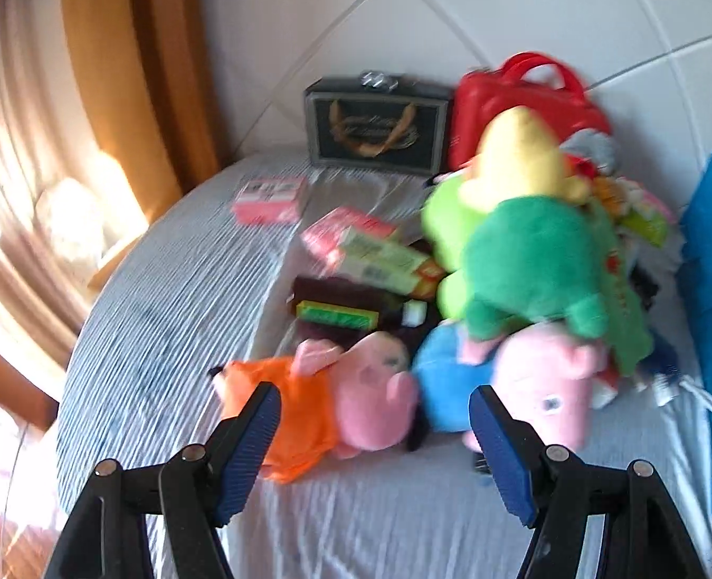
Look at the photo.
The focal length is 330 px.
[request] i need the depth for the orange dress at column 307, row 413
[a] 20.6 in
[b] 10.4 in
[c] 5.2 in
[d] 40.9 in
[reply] b
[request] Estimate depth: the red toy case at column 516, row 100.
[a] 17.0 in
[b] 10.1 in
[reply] a
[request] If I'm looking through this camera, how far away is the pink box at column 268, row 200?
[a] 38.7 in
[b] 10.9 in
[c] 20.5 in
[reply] c
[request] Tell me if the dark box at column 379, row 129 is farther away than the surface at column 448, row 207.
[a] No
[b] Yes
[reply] b
